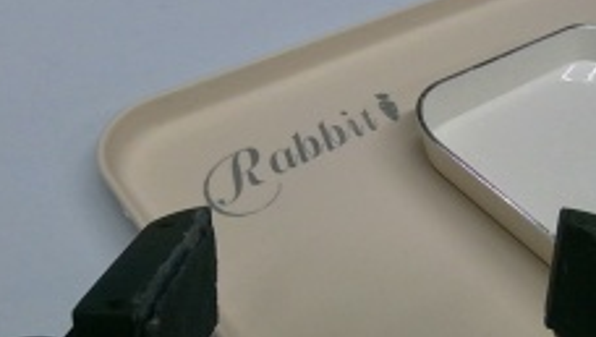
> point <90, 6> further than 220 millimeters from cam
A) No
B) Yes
B
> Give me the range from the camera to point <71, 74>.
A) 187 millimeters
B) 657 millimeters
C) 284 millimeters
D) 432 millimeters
C
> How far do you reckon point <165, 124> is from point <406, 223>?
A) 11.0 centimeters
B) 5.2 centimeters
A
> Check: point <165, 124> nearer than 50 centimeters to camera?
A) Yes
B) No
A
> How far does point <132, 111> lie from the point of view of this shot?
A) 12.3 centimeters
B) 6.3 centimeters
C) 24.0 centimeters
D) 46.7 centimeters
C
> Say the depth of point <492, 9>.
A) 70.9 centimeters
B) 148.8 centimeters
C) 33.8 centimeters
C
